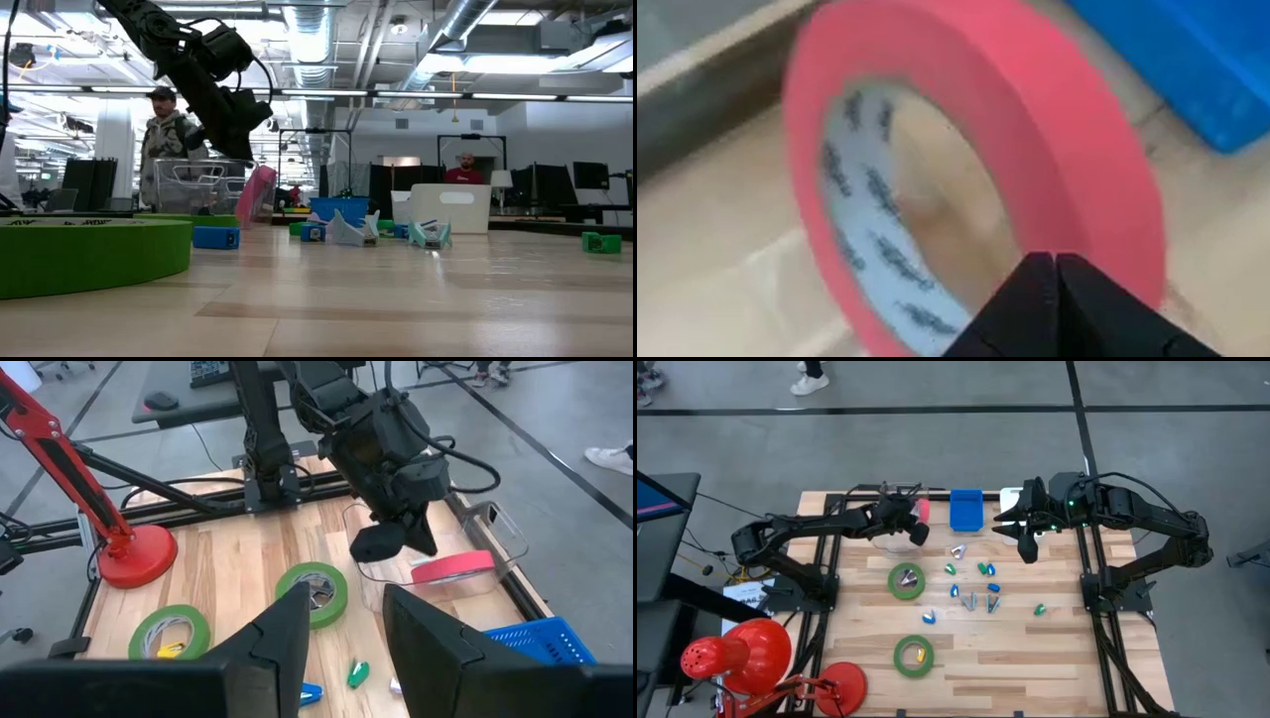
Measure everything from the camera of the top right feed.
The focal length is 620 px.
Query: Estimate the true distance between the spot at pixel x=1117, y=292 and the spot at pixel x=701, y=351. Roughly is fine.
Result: I'd say 17cm.
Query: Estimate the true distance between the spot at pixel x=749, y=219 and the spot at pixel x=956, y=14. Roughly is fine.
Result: I'd say 14cm.
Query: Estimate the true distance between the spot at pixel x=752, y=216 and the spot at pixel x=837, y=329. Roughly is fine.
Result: I'd say 5cm.
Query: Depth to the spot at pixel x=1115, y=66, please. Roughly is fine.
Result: Somewhere near 26cm.
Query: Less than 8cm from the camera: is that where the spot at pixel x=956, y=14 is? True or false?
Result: false
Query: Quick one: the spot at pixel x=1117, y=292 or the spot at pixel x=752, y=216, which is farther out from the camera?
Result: Looks like the spot at pixel x=752, y=216.
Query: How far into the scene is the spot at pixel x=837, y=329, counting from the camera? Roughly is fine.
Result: Somewhere near 21cm.
